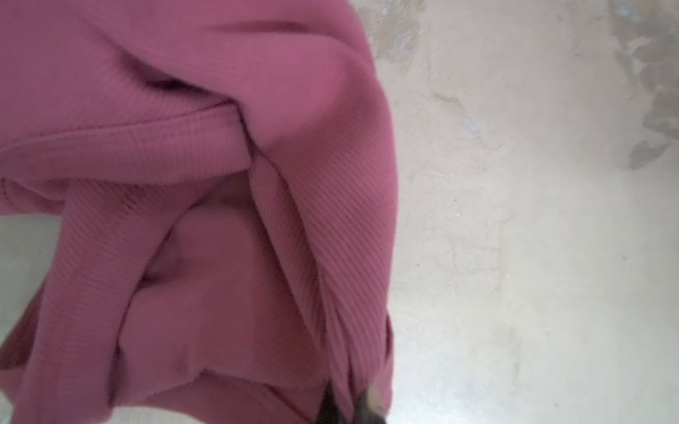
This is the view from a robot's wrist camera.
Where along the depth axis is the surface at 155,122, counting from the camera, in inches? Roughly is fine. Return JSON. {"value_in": 4}
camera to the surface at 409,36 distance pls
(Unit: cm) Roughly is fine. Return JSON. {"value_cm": 19}
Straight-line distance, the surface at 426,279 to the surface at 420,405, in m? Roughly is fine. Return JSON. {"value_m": 0.06}
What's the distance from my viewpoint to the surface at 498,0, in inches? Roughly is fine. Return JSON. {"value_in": 8}
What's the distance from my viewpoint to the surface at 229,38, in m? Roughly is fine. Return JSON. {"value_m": 0.10}
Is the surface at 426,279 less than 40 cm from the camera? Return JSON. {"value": true}
